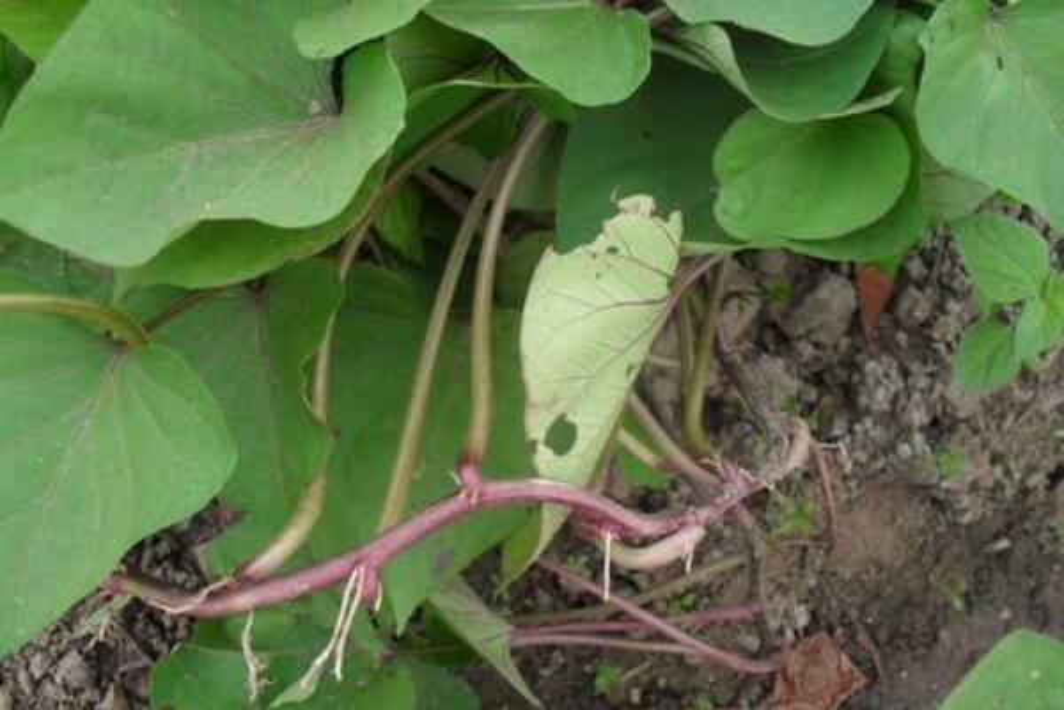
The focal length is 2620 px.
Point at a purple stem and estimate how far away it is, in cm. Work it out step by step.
Location: (444, 519)
Edges: (103, 588), (800, 460)
Size in pixels = sqrt((800 - 103)**2 + (588 - 460)**2) = 709 px
Real size ~ 19.6 cm
Depth = focal length * real size / size in pixels = 2620 * 19.6 / 709 = 72.4 cm
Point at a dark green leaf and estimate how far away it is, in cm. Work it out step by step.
Location: (380, 421)
Edges: (401, 279), (408, 616)
Size in pixels = sqrt((408 - 401)**2 + (616 - 279)**2) = 337 px
Real size ~ 10.4 cm
Depth = focal length * real size / size in pixels = 2620 * 10.4 / 337 = 80.9 cm
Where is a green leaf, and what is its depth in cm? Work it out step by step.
Location: (593, 341)
Edges: (536, 551), (639, 196)
Size in pixels = sqrt((639 - 536)**2 + (551 - 196)**2) = 370 px
Real size ~ 10.4 cm
Depth = focal length * real size / size in pixels = 2620 * 10.4 / 370 = 73.6 cm
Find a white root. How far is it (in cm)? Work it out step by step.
Location: (250, 661)
Edges: (249, 613), (256, 700)
Size in pixels = sqrt((256 - 249)**2 + (700 - 613)**2) = 87 px
Real size ~ 2.4 cm
Depth = focal length * real size / size in pixels = 2620 * 2.4 / 87 = 72.3 cm
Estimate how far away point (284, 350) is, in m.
0.768
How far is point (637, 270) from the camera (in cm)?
74.3
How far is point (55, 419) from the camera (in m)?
0.717
